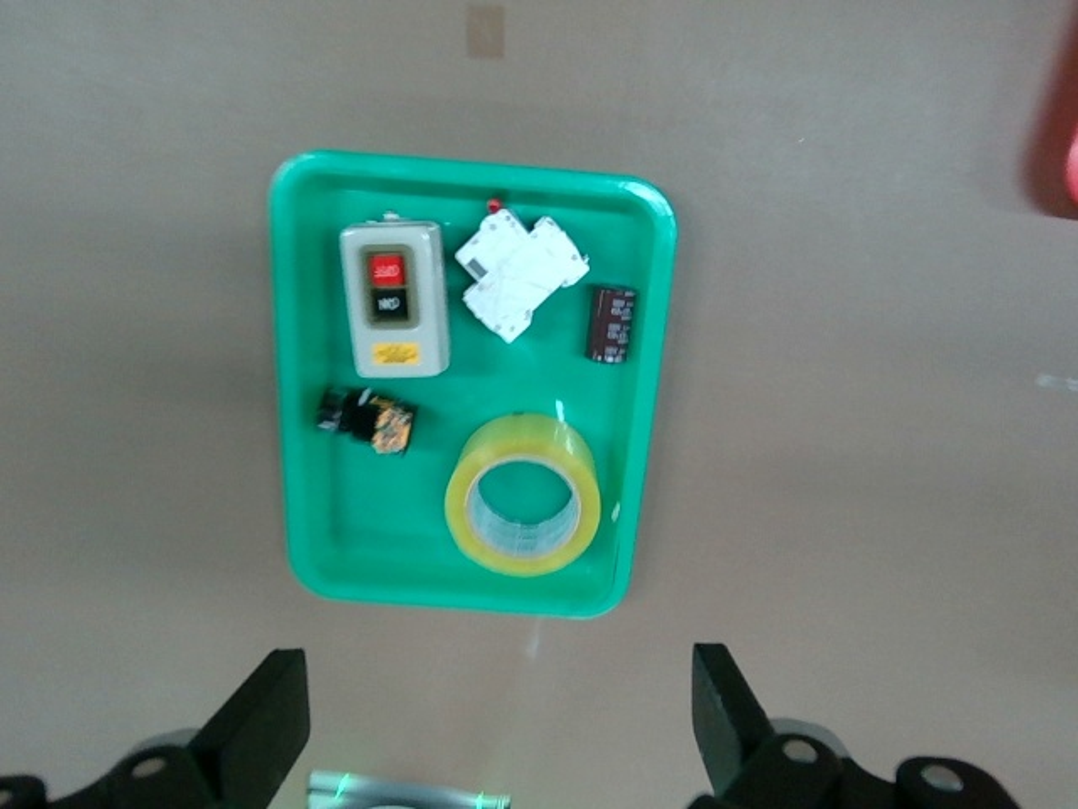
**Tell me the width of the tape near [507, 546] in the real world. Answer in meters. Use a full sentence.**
The real width of the tape near [507, 546] is roughly 0.107 m.

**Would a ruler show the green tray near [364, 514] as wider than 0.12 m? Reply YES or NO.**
YES

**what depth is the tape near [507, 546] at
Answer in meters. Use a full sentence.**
The camera depth at the tape near [507, 546] is 0.490 m.

